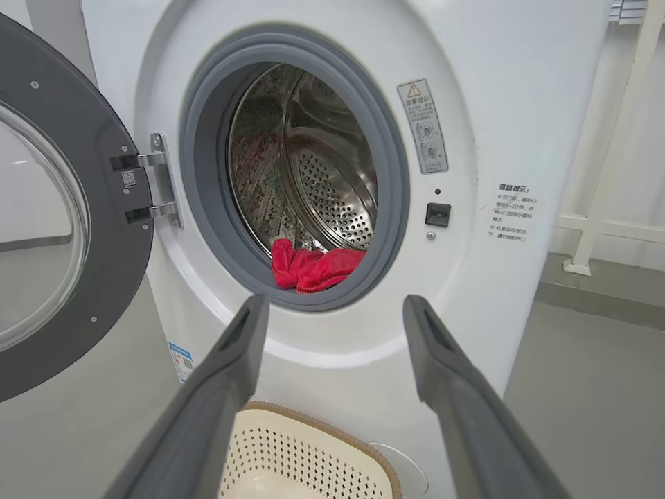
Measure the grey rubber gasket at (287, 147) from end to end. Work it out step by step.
Real size: about 32.8 cm
Edge pixels: (248, 30), (340, 306)
Apparent size = sqrt((340 - 248)^2 + (306 - 30)^2) = 291 px
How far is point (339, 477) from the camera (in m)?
0.508
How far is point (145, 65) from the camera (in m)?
0.431
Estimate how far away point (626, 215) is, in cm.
105.2
